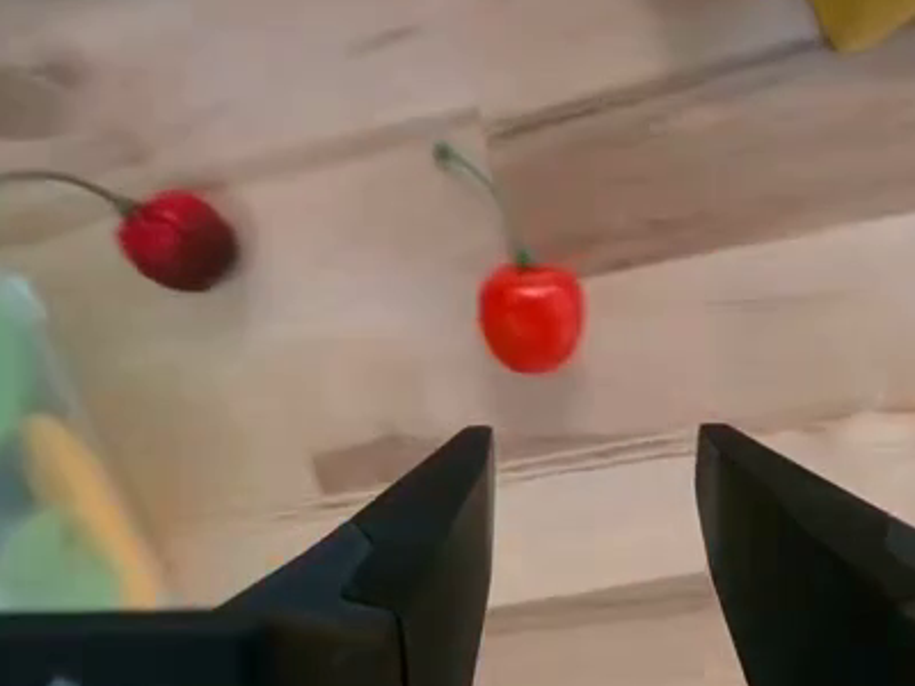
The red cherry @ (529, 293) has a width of 2.2 cm.
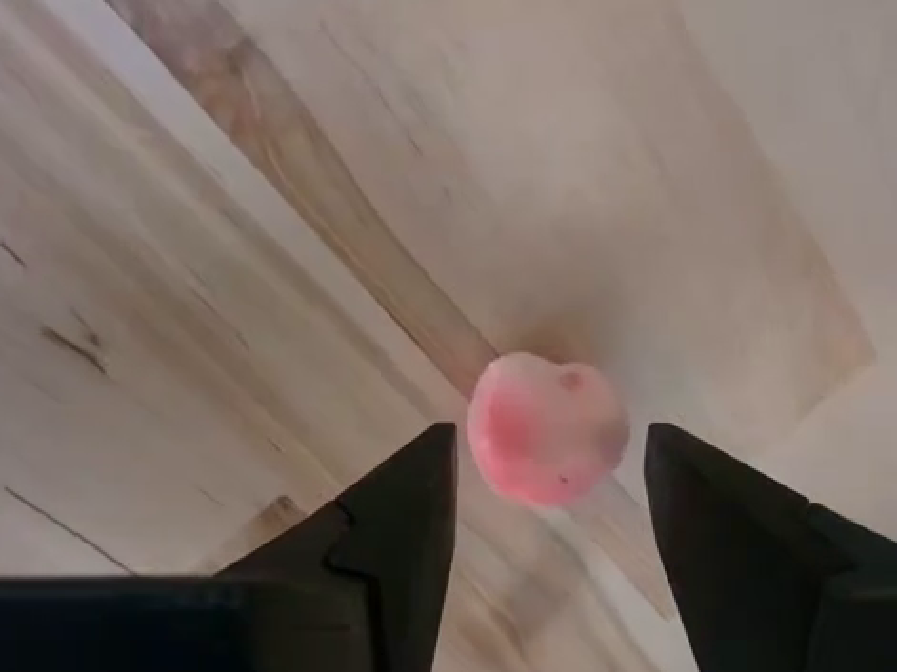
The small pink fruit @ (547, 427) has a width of 3.2 cm.
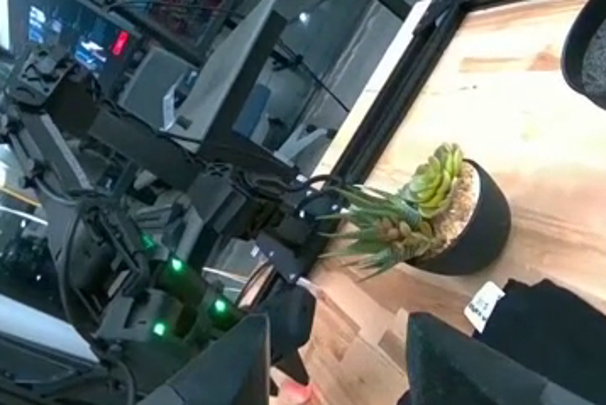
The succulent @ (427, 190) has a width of 5.6 cm.
